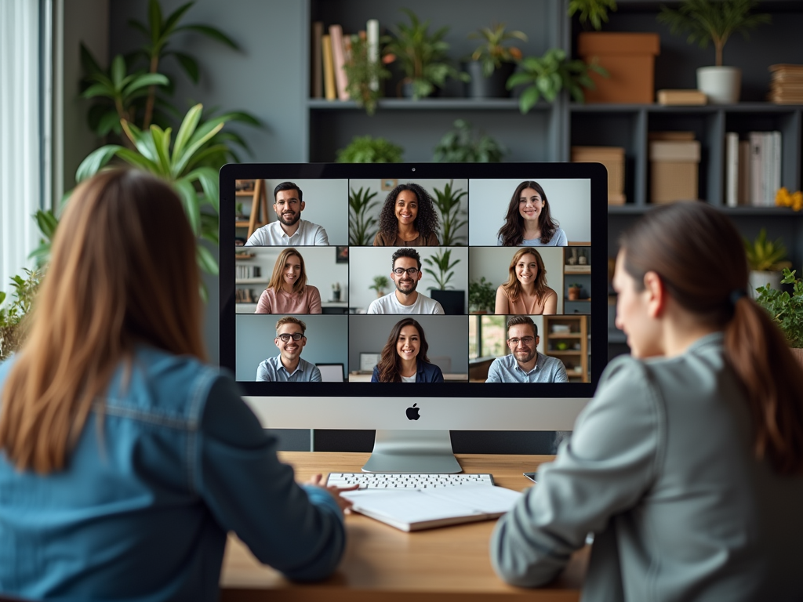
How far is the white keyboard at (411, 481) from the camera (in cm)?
135.4
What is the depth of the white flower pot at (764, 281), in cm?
325.6
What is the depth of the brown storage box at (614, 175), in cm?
336.1
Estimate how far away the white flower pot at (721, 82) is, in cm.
334.4
